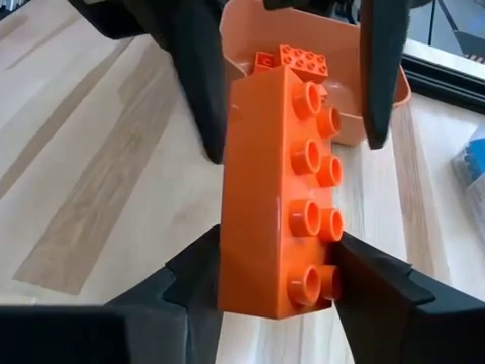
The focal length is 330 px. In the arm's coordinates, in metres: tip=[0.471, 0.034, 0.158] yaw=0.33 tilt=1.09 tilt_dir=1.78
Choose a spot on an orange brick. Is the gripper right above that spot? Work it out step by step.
Orange brick: at (279, 197)
Going straight down, the gripper lands at: (282, 241)
Gap right in the picture: about -0.010 m
Gap up in the picture: about -0.003 m
Picture right, in the arm's axes = (cos(yaw), sin(yaw)) = (cos(0.33), sin(0.33)) = (0.946, 0.324)
Picture up, in the arm's axes = (-sin(yaw), cos(yaw)) = (-0.324, 0.946)
Move = gap right * picture right + gap up * picture up = -0.010 * (0.946, 0.324) + (-0.003) * (-0.324, 0.946) = (-0.008, -0.006) m
Goal = tip + move = (0.471, 0.034) + (-0.008, -0.006) = (0.463, 0.028) m
Distance to move = sqrt((-0.008)^2 + (-0.006)^2) = 0.010 m
Lined up (within 0.02 m)? 0.010 < 0.02, so yes
